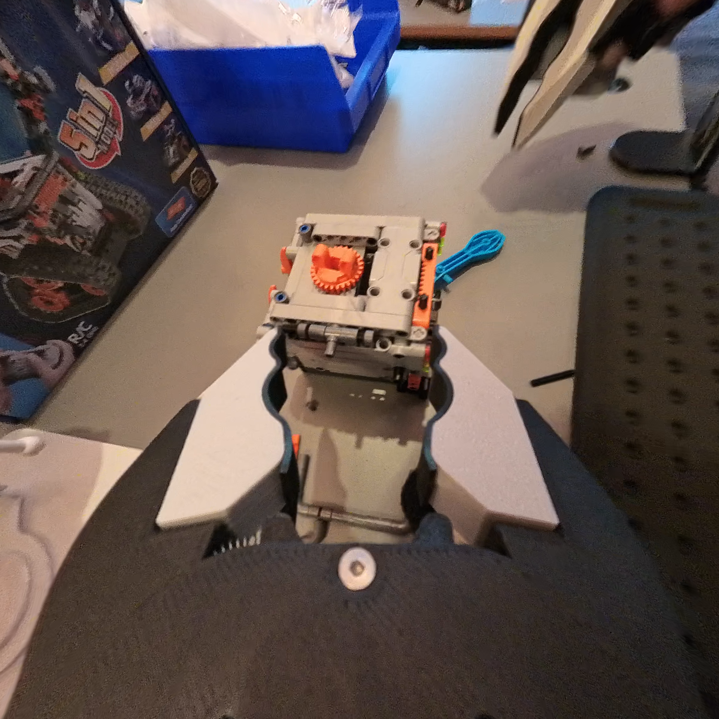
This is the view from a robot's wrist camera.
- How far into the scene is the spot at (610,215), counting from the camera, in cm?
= 25.6
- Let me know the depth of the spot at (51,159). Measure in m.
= 0.227
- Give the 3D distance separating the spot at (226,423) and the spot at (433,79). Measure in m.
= 0.525
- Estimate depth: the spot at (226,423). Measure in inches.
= 3.2
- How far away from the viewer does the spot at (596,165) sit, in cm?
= 30.3
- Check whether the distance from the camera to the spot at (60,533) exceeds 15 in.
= no
